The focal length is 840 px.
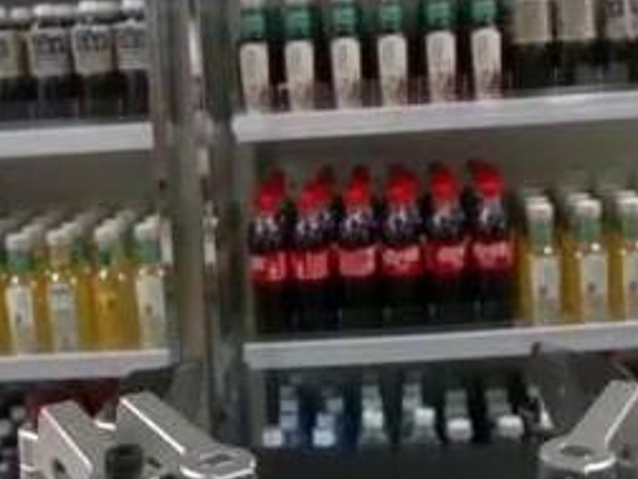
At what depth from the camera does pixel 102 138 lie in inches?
51.56

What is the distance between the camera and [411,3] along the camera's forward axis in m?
1.621

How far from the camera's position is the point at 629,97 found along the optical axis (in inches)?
49.10

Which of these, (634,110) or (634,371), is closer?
(634,110)

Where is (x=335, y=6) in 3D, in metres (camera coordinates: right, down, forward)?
(0.027, -0.366, 1.300)

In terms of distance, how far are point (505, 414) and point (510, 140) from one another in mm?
518

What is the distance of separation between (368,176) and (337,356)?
1.235ft

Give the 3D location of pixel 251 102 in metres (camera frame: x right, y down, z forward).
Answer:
(-0.105, -0.216, 1.322)

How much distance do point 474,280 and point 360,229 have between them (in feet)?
0.652

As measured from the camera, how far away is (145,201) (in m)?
1.632

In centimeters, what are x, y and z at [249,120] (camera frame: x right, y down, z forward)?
(-10.6, -18.4, 128.9)

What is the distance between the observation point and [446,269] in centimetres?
131.1

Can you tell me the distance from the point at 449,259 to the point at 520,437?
295 millimetres

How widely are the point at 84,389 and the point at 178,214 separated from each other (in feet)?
1.590

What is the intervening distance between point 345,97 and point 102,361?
563 millimetres

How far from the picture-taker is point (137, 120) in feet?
4.355

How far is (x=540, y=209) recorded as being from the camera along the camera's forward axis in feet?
4.232

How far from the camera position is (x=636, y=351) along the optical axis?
4.831 feet

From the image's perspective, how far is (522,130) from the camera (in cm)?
157.0
